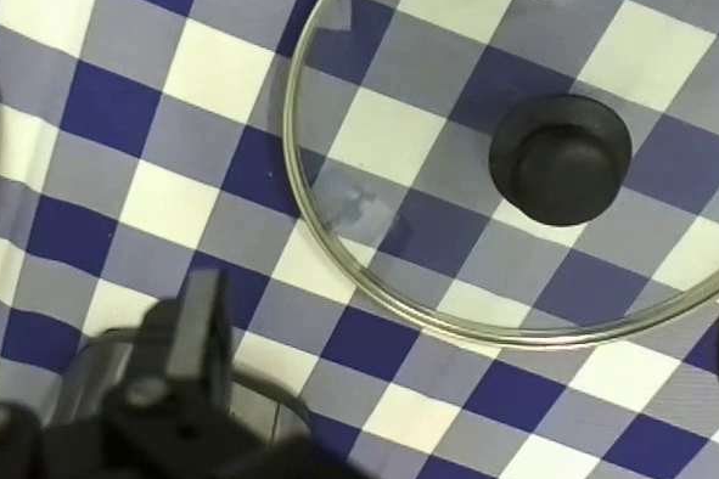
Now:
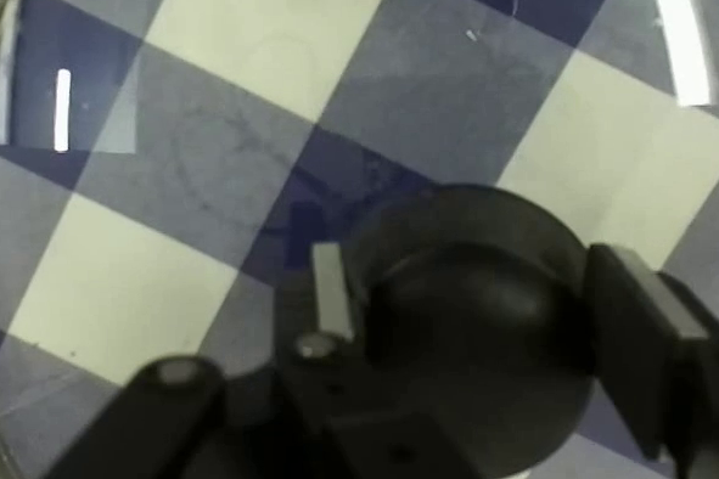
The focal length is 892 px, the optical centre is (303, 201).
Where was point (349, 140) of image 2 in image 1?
[504, 52]
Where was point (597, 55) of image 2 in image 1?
[636, 2]
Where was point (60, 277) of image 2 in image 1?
[353, 129]
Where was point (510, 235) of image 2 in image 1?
[589, 113]
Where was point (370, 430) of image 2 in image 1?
on the gripper
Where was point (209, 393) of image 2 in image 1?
on the gripper
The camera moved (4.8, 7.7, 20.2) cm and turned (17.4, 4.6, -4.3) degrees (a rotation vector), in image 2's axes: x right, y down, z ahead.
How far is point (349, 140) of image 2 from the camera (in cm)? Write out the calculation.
Same point in image 1: (504, 52)
Lens distortion: small
Corrected for the turn = (504, 52) rotated by (-17.4, -4.6, 4.3) degrees = (429, 338)
Parallax in y = 338 - 140 = 198 px
Pixels from centre = 338 - 201 = 137 px
Depth = (focal length × move down - pixels from centre × move ahead) / parallax = (892 × 7.7 - 137 × 20.2) / 198 = (6868.4 - 2767.4) / 198 = 4101 / 198 = 20.7 cm
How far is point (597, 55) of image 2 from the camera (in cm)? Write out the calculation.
Same point in image 1: (636, 2)
Lens distortion: small
Corrected for the turn = (636, 2) rotated by (-17.4, -4.6, 4.3) degrees = (555, 299)
Parallax in y = 299 - 55 = 244 px
Pixels from centre = 299 - 201 = 98 px
Depth = (focal length × move down - pixels from centre × move ahead) / parallax = (892 × 7.7 - 98 × 20.2) / 244 = (6868.4 - 1979.6) / 244 = 4888.8 / 244 = 20.0 cm
